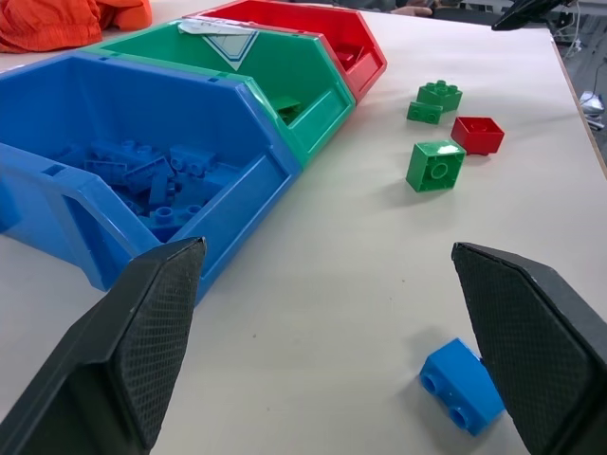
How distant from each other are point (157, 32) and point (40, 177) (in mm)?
207

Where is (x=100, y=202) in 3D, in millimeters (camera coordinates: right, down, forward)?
(-81, -11, 150)

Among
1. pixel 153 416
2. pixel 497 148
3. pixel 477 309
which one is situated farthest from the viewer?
pixel 497 148

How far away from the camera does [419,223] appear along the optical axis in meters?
0.252

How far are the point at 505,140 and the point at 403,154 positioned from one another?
10.6 centimetres

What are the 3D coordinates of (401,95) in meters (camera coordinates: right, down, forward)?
(0.112, -0.152, 0.422)

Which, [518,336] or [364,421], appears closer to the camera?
[518,336]

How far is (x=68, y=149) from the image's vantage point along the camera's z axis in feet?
0.832

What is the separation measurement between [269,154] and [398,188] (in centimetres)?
11.0

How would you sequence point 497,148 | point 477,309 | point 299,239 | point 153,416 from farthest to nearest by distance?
point 497,148 → point 299,239 → point 477,309 → point 153,416

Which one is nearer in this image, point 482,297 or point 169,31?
point 482,297

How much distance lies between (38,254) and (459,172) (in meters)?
0.298

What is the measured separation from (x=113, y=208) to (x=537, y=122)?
39.6cm

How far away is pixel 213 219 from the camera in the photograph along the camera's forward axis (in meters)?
0.182

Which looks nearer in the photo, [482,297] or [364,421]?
[482,297]

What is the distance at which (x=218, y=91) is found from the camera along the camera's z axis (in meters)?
0.219

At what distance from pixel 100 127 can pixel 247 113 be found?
12.5 centimetres

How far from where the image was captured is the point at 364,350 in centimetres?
17.9

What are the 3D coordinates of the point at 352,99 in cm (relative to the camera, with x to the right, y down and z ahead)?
(4.2, -11.1, 31.7)

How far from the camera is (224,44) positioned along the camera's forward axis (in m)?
0.330

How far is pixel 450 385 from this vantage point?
0.150 m

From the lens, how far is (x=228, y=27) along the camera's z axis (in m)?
0.321

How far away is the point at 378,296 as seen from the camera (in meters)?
0.202
